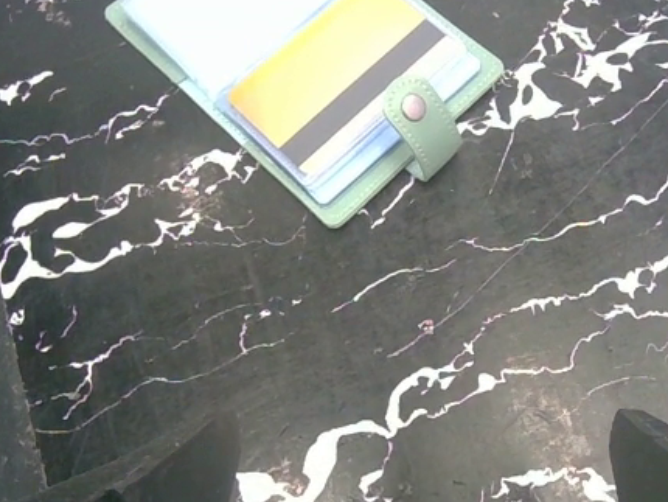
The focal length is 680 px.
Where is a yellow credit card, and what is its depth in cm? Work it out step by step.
Position in the image: (373, 39)
Endpoints: (268, 139), (419, 9)
Apparent size = sqrt((419 - 268)^2 + (139 - 9)^2) = 199 px
Actual size: about 8.7 cm
Distance from the camera = focal length * actual size / apparent size = 680 * 8.7 / 199 = 29.7 cm
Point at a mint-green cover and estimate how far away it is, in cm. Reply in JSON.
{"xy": [331, 213], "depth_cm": 27.6}
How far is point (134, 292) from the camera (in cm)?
28.0
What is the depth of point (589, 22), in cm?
29.7
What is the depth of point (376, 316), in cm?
27.1
